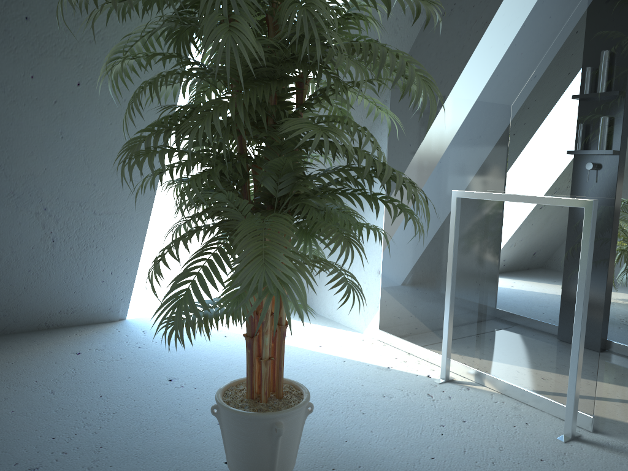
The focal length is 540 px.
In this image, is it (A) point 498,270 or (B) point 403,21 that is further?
(B) point 403,21

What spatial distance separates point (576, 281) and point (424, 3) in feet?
3.93

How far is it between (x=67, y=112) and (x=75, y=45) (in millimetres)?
289

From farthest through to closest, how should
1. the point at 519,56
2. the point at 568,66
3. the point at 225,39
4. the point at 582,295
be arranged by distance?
the point at 519,56 → the point at 568,66 → the point at 582,295 → the point at 225,39

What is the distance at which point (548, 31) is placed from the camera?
2091 mm

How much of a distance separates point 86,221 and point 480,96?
6.26ft

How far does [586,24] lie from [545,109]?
323 mm

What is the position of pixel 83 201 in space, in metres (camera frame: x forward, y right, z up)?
(2.52, -1.07, 0.16)

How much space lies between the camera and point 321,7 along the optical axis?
1130 mm

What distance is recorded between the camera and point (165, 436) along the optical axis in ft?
6.18

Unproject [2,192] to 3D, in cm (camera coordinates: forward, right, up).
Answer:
(231, -132, 18)

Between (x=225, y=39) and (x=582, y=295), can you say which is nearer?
(x=225, y=39)

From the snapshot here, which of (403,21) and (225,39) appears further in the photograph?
(403,21)

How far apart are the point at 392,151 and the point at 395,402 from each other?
4.26 ft

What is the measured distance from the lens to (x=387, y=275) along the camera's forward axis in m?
2.93

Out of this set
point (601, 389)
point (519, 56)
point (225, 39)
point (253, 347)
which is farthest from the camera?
point (601, 389)

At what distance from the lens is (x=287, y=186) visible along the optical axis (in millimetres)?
1494

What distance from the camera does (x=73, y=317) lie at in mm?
3044

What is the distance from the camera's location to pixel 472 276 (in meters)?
2.45

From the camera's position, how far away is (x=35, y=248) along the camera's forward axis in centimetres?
259

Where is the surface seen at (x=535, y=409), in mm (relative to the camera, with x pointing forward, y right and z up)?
(2196, 895, -702)

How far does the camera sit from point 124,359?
2596mm

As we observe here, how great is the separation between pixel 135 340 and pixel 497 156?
6.62ft
